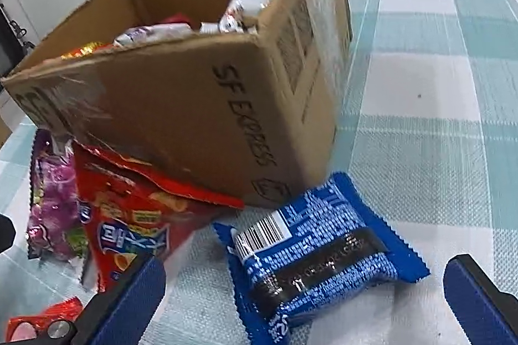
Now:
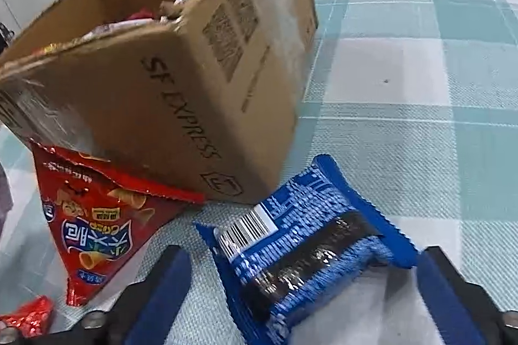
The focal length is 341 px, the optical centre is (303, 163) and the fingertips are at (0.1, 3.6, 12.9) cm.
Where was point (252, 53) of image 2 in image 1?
[309, 66]
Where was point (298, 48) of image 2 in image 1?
[339, 61]
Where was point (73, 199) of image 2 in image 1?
[113, 200]
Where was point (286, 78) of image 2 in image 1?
[330, 90]
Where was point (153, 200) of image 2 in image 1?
[194, 204]
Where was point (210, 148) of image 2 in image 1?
[267, 155]
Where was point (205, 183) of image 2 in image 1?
[253, 189]
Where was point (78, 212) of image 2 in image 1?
[117, 214]
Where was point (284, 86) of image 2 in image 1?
[329, 98]
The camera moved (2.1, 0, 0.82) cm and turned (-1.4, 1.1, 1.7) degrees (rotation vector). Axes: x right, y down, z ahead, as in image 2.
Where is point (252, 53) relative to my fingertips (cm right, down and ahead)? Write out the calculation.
Match in image 1: (309, 66)
Lens distortion: small
With the camera's turn undone = (309, 66) rotated by (1.4, -1.1, -1.7) degrees = (299, 57)
Parallax in x = 299 - 252 = 47 px
Pixels from centre = 299 - 303 = -4 px
Depth = (focal length * move right - pixels from centre * move ahead) / parallax = (341 * 2.1 - (-4) * 0.82) / 47 = (716.1 - (-3.28)) / 47 = 719.38 / 47 = 15.3 cm
Right of the camera: about -2.4 cm
Down from the camera: about -5.2 cm
From the fingertips = (right, down, depth) - fingertips = (-2.4, -5.2, 15.3) - (0.1, 3.6, 12.9) = (-2.5, -8.8, 2.4) cm
Between the fingers? no
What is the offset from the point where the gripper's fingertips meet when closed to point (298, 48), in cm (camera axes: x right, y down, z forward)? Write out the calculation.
Match in image 1: (339, 61)
Lens distortion: small
With the camera's turn undone = (339, 61) rotated by (1.4, -1.1, -1.7) degrees = (329, 51)
Parallax in x = 329 - 298 = 31 px
Pixels from centre = 329 - 303 = 26 px
Depth = (focal length * move right - pixels from centre * move ahead) / parallax = (341 * 2.1 - 26 * 0.82) / 31 = (716.1 - 21.32) / 31 = 694.78 / 31 = 22.4 cm
Right of the camera: about -0.3 cm
Down from the camera: about -7.9 cm
From the fingertips = (right, down, depth) - fingertips = (-0.3, -7.9, 22.4) - (0.1, 3.6, 12.9) = (-0.4, -11.5, 9.5) cm
Between the fingers? no
